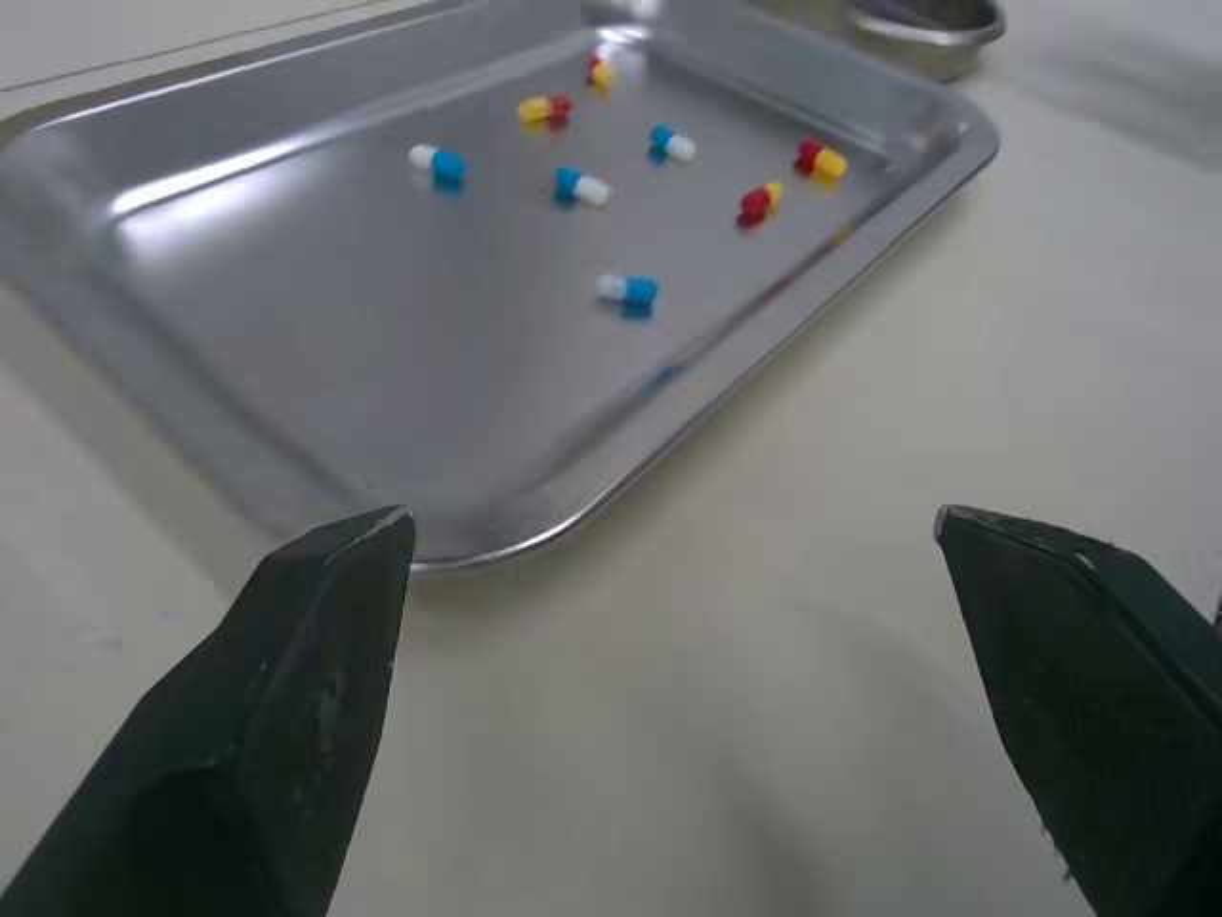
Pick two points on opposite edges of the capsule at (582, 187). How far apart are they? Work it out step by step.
Actual size ≈ 1.9 cm
Opposite edges: (557, 179), (607, 196)
Size in pixels = √((607 − 557)² + (196 − 179)²) = 53 px
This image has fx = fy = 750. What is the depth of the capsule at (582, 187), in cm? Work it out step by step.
Depth = focal length × actual size / size in pixels = 750 × 1.9 / 53 = 26.9 cm
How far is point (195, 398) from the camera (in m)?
0.150
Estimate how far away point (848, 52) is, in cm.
31.1
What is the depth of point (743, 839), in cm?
12.8
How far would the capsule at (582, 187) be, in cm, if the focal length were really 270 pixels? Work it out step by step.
Depth = focal length × actual size / size in pixels = 270 × 1.9 / 53 = 9.7 cm
